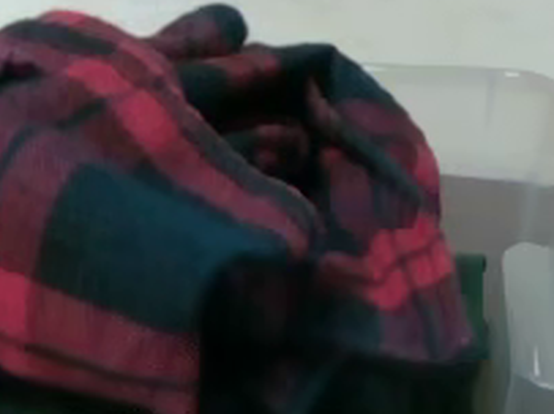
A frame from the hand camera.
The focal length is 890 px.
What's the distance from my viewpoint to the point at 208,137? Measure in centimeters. 20.5 cm
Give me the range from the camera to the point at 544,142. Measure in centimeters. 35.0 cm
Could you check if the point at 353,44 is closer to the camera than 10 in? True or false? false
